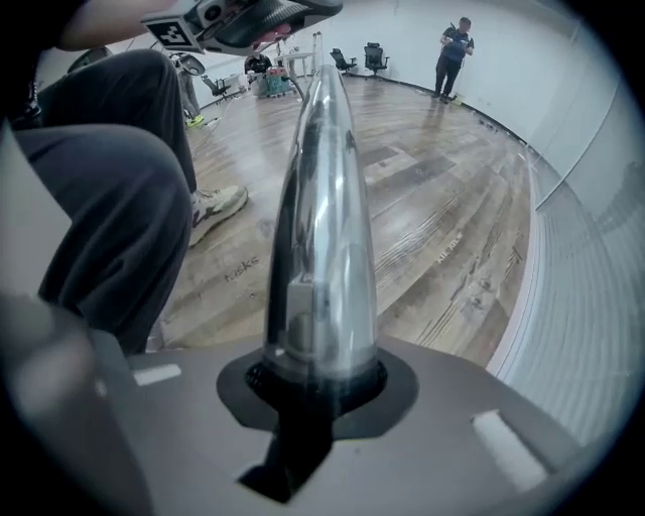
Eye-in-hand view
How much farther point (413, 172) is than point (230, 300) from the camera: 0.191m.
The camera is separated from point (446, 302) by 0.291m.
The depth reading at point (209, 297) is 0.330m.
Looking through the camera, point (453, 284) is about 0.309m away.
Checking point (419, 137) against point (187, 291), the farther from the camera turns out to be point (419, 137).
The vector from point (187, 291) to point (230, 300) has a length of 0.156m.
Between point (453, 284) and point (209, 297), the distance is 0.615m.
